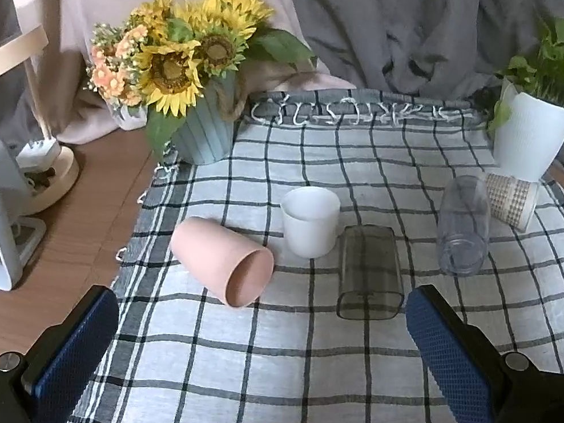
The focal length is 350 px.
To set a cup down right next to the checkered paper cup at 511,198, which side of the image should it go on, right or left? -> right
To crop the pink cup at 232,265 out of this picture while leaving the checkered paper cup at 511,198 in, which edge, right or left, should the crop come from? -> left
